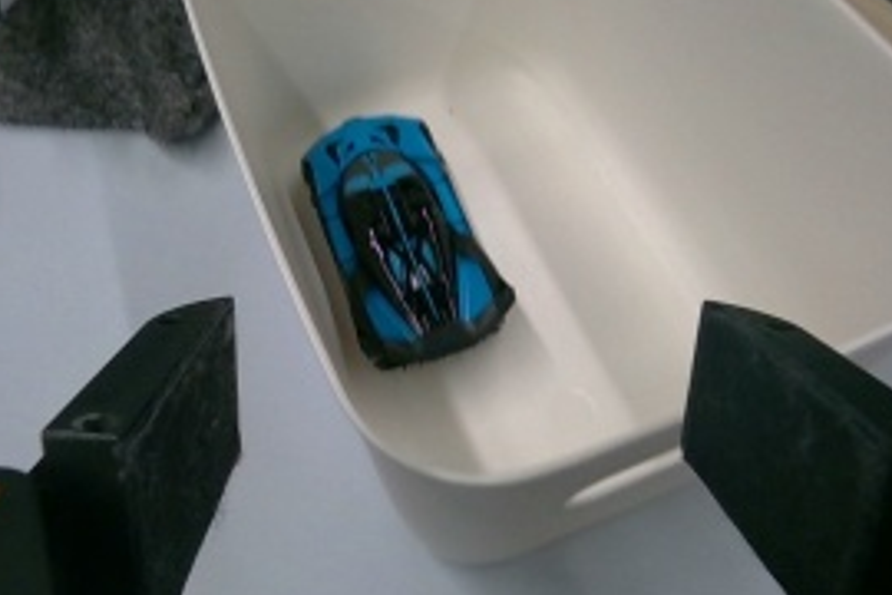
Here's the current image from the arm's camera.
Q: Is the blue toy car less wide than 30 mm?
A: no
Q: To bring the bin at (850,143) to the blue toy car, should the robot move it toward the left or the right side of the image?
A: left
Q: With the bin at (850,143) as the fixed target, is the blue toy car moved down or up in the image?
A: up
